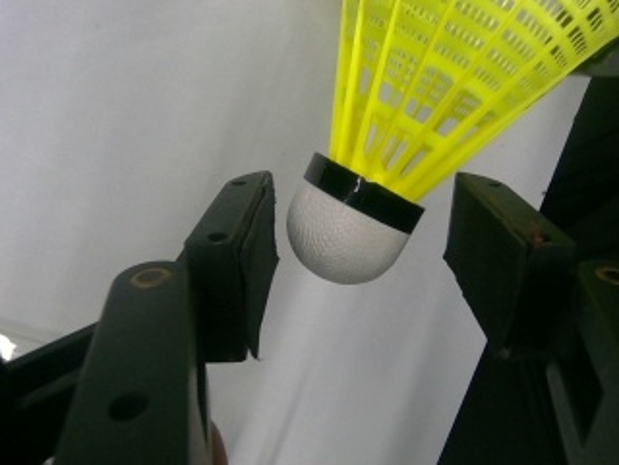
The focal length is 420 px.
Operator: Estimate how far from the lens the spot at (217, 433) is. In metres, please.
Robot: 0.189 m
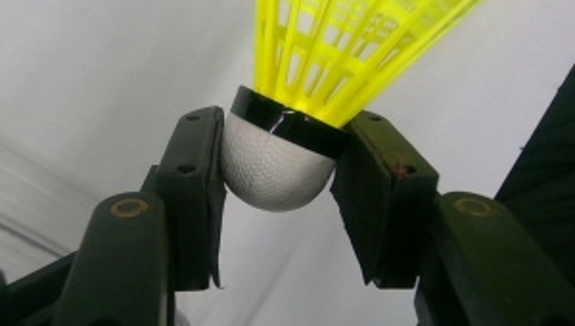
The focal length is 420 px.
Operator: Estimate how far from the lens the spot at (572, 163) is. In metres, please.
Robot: 0.275 m
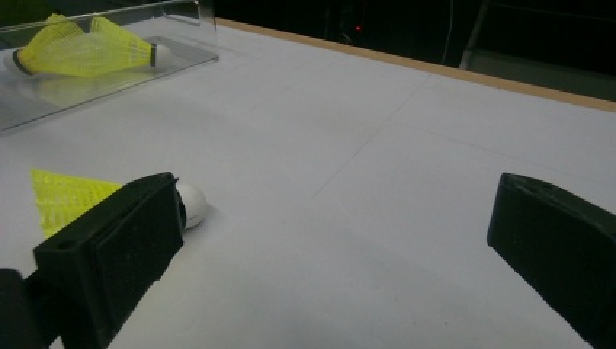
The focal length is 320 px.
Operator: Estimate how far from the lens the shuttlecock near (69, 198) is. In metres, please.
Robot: 0.151 m
